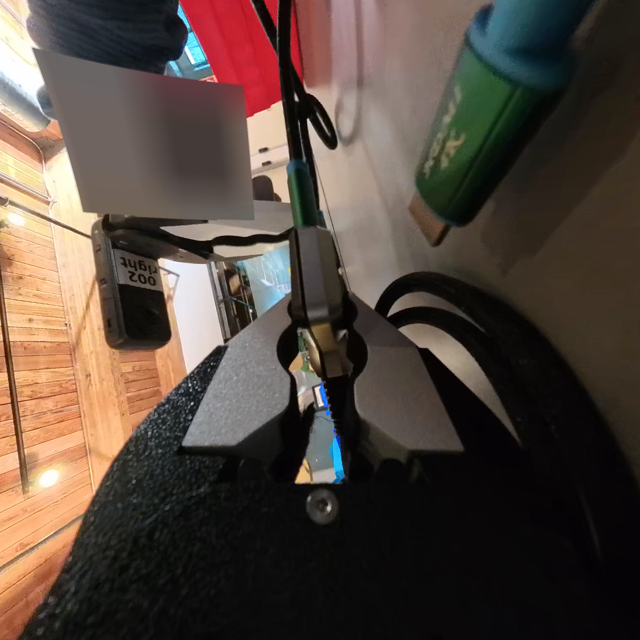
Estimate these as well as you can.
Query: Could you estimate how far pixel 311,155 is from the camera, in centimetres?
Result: 17.6 centimetres
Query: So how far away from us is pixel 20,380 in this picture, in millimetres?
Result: 2279 millimetres
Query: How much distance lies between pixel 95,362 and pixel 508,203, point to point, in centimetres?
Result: 362.2 centimetres
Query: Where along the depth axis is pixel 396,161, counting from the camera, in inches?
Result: 4.8 inches
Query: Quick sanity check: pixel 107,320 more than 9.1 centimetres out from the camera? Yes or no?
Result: Yes
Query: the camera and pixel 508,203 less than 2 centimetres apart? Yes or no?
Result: No
